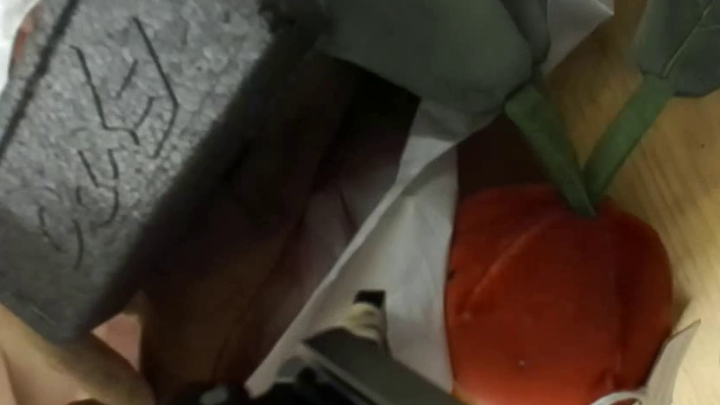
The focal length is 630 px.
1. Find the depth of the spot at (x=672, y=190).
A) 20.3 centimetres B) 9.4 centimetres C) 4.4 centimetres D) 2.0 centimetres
A
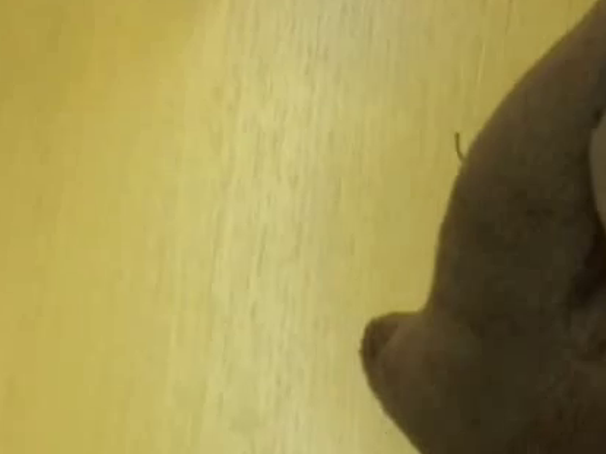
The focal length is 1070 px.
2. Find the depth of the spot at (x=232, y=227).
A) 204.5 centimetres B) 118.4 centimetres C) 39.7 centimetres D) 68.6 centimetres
C
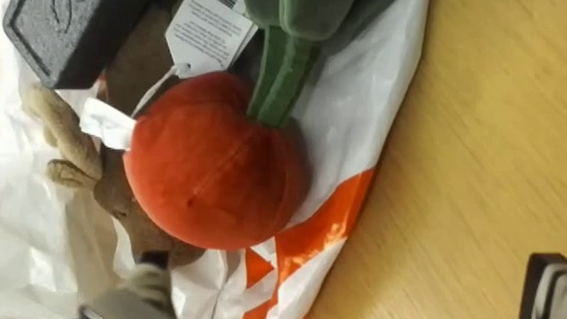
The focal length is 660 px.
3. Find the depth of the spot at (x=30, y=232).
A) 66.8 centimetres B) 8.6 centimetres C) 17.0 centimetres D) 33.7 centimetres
D
